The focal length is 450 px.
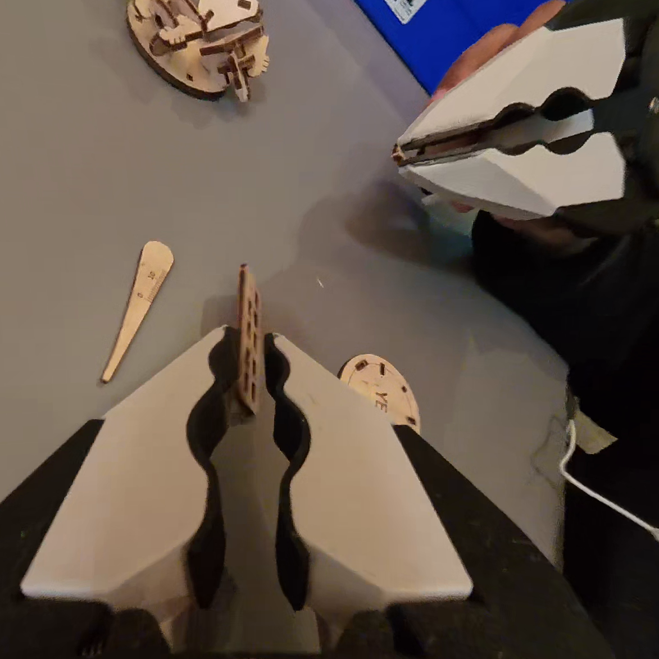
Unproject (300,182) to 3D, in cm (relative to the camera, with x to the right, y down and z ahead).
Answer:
(-1.9, -7.4, 24.5)

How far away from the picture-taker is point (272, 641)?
135mm

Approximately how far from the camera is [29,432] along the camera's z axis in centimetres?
11.2

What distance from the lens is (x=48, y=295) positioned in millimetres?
132

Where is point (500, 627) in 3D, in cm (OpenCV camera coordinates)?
(2.2, 4.0, 6.0)

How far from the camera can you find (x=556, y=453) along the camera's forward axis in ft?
1.046

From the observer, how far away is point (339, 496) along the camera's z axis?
77mm

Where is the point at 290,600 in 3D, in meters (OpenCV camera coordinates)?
(-0.014, 0.085, 0.133)

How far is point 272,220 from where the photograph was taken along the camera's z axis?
0.219 meters

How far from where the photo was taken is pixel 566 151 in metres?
0.190

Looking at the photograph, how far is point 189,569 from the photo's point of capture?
0.063 meters

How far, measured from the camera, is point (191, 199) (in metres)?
0.189
